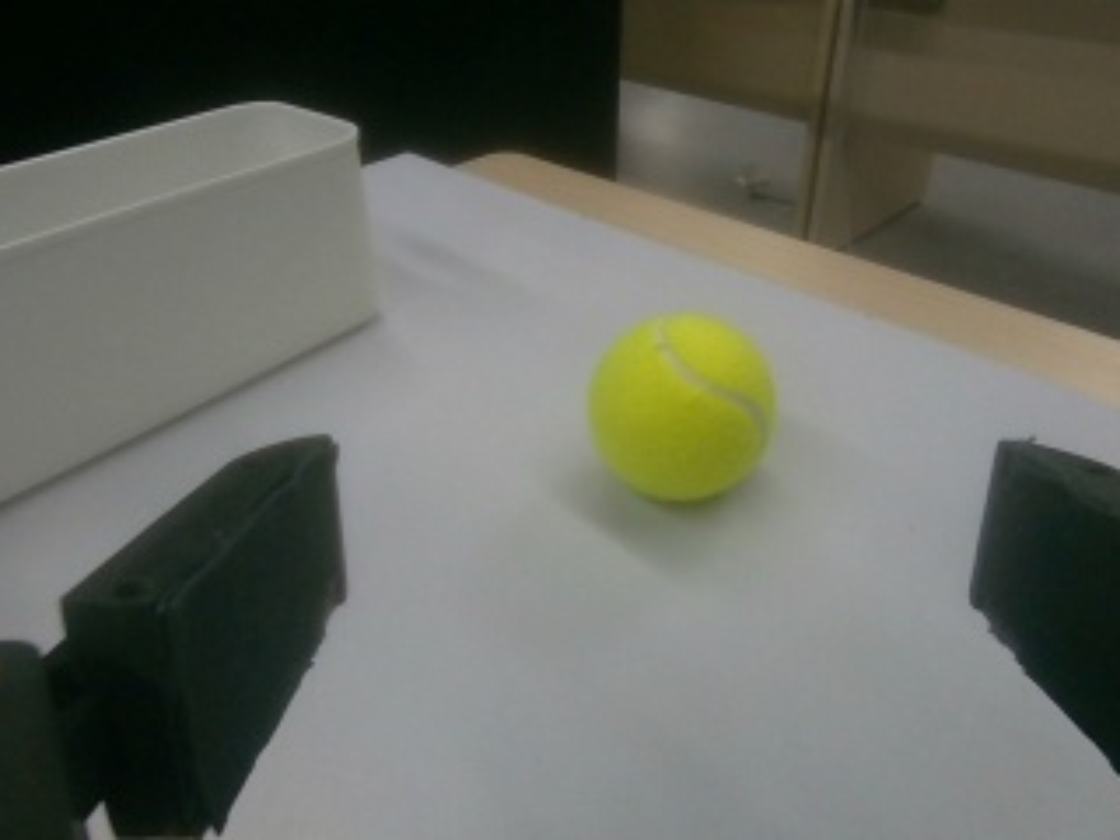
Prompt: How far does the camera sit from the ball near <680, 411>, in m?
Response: Roughly 0.25 m.

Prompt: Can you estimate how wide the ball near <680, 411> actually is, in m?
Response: Just about 0.06 m.

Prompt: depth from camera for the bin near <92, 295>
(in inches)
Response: It's 11 in away.

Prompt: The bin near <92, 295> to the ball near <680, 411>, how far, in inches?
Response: 9 in or so.

